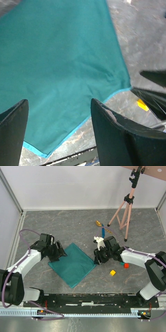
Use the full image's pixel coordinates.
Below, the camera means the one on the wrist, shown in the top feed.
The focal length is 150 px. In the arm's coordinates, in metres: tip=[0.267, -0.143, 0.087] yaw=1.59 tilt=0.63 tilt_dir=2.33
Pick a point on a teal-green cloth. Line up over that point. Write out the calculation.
Teal-green cloth: pixel (29, 58)
Spot straight below the gripper: (33, 75)
Gap right in the image: about -0.004 m
Gap up in the image: about 0.025 m
Image right, in the arm's axes = (cos(yaw), sin(yaw)) = (cos(1.59), sin(1.59)) = (-0.019, 1.000)
Image up, in the arm's axes = (-sin(yaw), cos(yaw)) = (-1.000, -0.019)
Move = gap right * image right + gap up * image up = -0.004 * (-0.019, 1.000) + 0.025 * (-1.000, -0.019) = (-0.025, -0.004) m
New position = tip + move = (0.267, -0.143) + (-0.025, -0.004) = (0.242, -0.147) m
Distance to move = sqrt((-0.025)^2 + (-0.004)^2) = 0.025 m
Lined up before the move (within 0.02 m)? 0.025 >= 0.02, so no
